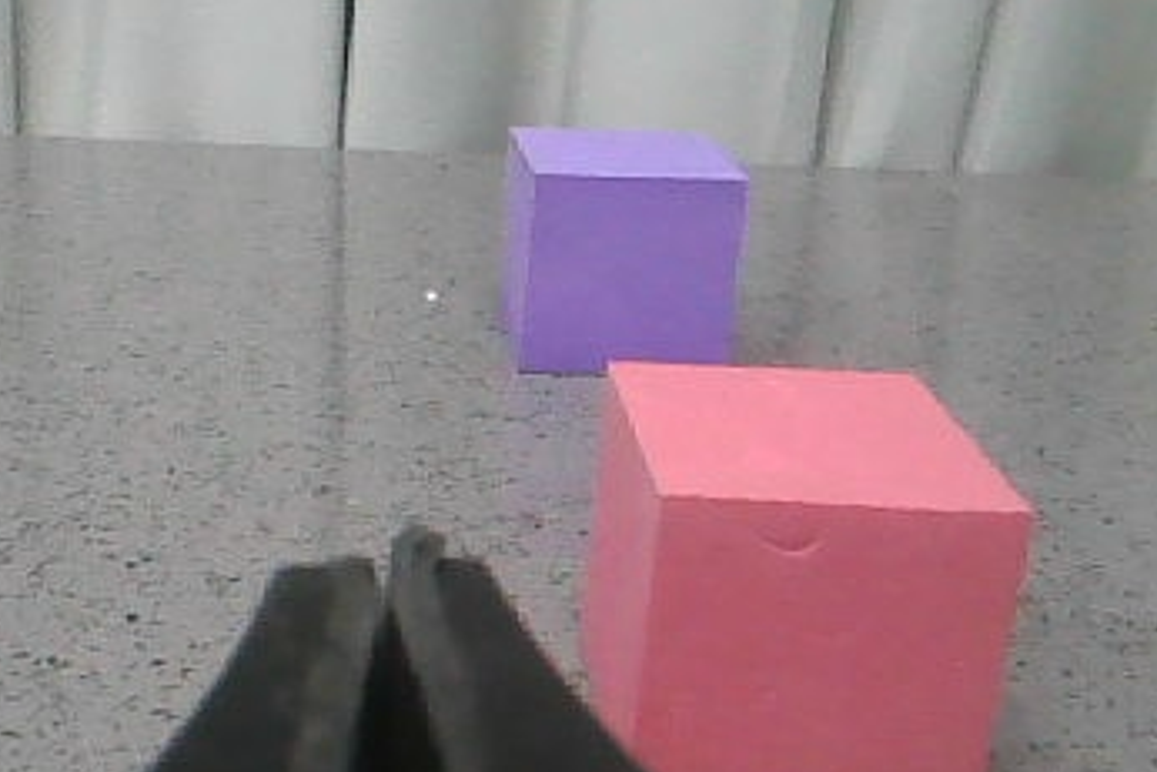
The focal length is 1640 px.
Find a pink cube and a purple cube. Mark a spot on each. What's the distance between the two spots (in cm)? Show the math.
Pink cube: at (810, 549), depth ~ 26.1 cm
Purple cube: at (623, 215), depth ~ 45.9 cm
Difference across the image ~ 6.2 cm
Depth difference = 45.9 - 26.1 = 19.8 cm
Straight-line distance = sqrt(difference across the image**2 + depth difference**2) = sqrt(6.2**2 + 19.8**2) = 20.7 cm
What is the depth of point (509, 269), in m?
0.50
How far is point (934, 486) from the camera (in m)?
0.27
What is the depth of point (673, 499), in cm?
26.0
